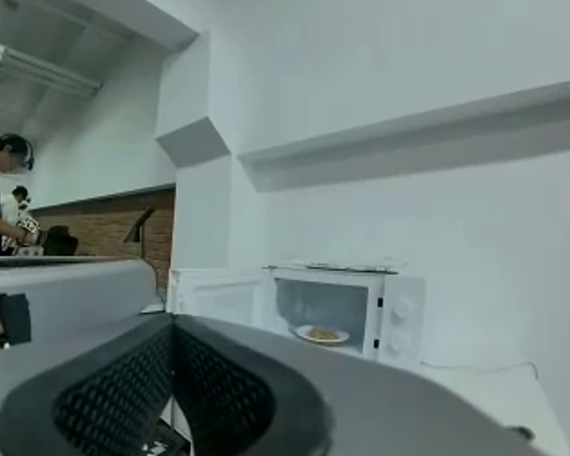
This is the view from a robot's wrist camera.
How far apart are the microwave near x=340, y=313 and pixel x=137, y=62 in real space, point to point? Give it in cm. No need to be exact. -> 261
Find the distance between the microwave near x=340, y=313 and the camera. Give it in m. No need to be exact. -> 1.03
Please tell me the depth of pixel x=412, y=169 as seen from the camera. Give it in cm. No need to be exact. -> 102
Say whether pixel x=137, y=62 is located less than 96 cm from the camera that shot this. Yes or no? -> no
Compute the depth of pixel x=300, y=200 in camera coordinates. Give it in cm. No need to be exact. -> 124
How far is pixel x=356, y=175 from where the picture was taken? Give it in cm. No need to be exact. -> 112
